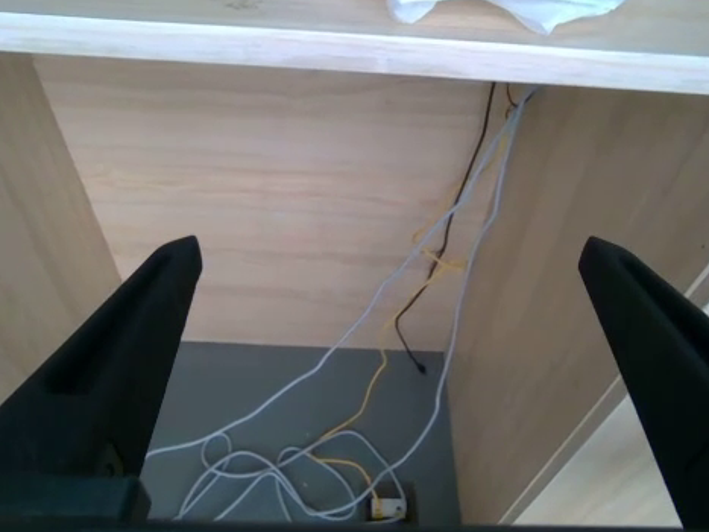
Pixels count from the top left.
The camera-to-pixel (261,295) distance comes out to 113.8 cm.
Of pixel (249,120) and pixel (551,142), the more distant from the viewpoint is pixel (249,120).
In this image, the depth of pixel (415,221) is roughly 97.3 cm.
